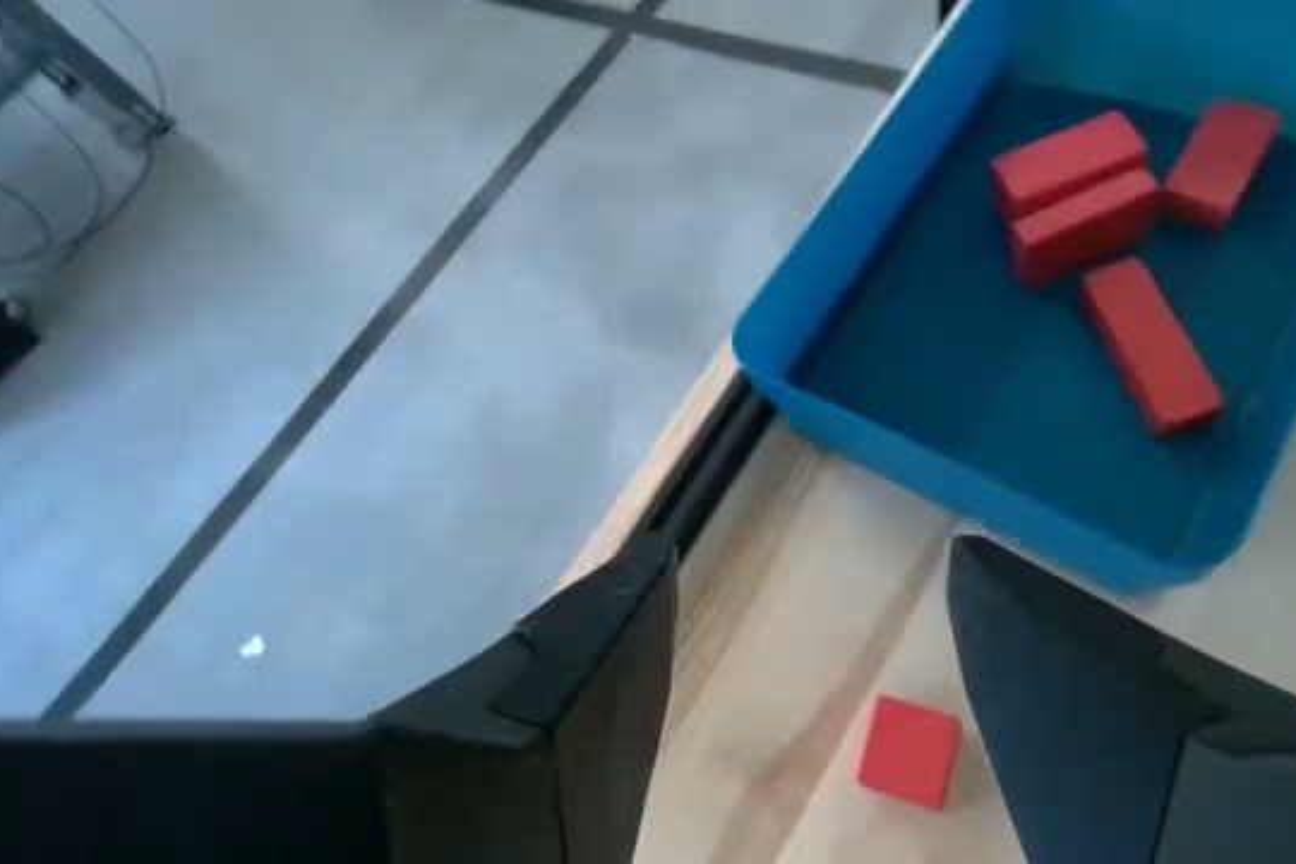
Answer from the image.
Imagine someone sliding the red oblong block at (1170, 382) over to the red cube at (913, 733). Right or left, in the image?
A. left
B. right
A.
Is the width of the red oblong block at (1170, 382) larger than 7cm?
A. Yes
B. No
B.
In the image, is the red oblong block at (1170, 382) down or up with respect to the red cube at (913, 733)?
A. up
B. down
A.
Is the red cube at (913, 733) small enough across to fit between gripper fingers set to 6.2cm?
A. Yes
B. No
A.
